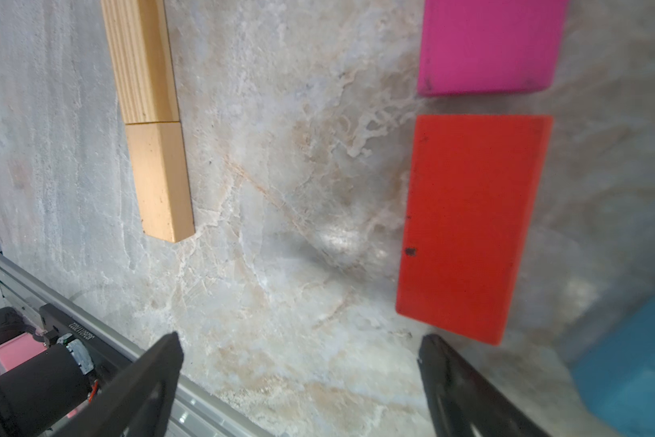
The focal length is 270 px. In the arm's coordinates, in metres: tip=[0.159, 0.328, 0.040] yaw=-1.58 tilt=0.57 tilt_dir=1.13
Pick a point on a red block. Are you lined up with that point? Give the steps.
Red block: pixel (471, 226)
Going straight down, the gripper lands at: (339, 306)
Gap right in the picture ≈ 0.044 m
Gap up in the picture ≈ 0.046 m
Picture right, in the arm's axes = (cos(yaw), sin(yaw)) = (cos(-1.58), sin(-1.58)) = (-0.009, -1.000)
Picture up, in the arm's axes = (-sin(yaw), cos(yaw)) = (1.000, -0.009)
Move = gap right * picture right + gap up * picture up = 0.044 * (-0.009, -1.000) + 0.046 * (1.000, -0.009) = (0.046, -0.044) m
Goal = tip + move = (0.159, 0.328) + (0.046, -0.044) = (0.205, 0.284) m
Length of the move = sqrt(0.046^2 + (-0.044)^2) = 0.064 m
Lined up (within 0.02 m)? 0.064 >= 0.02, so no
